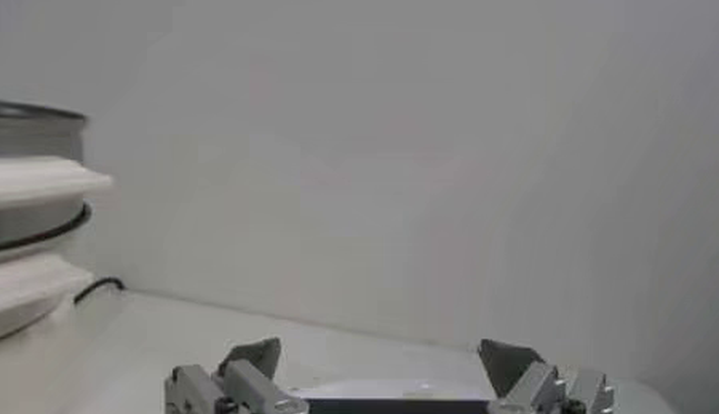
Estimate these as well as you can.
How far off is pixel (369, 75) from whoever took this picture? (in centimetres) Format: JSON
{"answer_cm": 56.2}
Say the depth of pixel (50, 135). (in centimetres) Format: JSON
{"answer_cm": 31.4}
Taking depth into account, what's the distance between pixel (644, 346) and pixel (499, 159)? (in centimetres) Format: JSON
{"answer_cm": 25.4}
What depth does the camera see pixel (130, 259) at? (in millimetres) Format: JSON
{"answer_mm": 643}
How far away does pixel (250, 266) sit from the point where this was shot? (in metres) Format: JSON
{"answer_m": 0.616}
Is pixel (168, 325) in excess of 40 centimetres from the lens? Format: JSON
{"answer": true}
